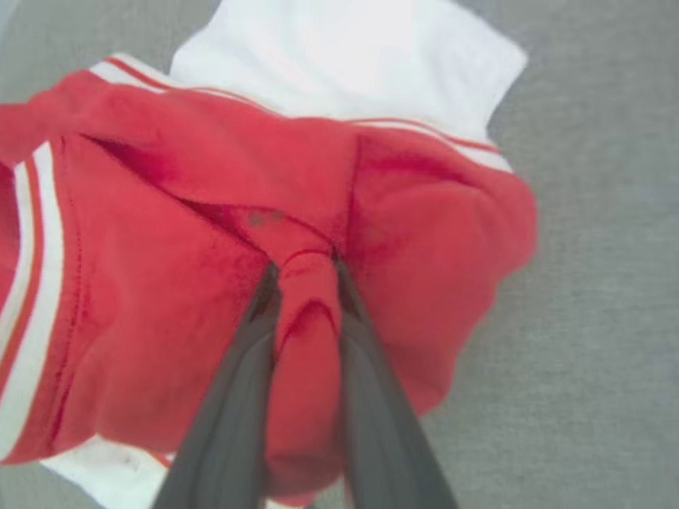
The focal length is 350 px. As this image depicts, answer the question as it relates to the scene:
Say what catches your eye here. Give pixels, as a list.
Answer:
- garment [153,282]

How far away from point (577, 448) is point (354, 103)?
0.504ft

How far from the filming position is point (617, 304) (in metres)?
0.125

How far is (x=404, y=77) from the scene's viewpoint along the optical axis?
137 millimetres

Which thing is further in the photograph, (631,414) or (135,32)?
(135,32)

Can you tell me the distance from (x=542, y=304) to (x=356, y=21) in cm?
13.4

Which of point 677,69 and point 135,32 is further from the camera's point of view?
point 135,32

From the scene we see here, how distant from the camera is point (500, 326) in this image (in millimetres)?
130

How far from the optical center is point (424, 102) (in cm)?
13.6

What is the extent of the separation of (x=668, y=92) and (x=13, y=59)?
1.057 ft

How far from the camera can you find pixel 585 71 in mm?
130

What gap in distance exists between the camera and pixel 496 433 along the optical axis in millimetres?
129

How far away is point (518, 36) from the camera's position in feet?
0.439

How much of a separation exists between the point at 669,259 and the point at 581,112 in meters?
0.061

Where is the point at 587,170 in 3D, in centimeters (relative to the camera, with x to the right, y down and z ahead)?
(9.0, -3.1, 12.8)

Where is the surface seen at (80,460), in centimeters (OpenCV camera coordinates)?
(-11.6, 9.3, 14.7)

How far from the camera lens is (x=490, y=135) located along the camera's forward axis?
133mm

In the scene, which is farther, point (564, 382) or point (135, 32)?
point (135, 32)
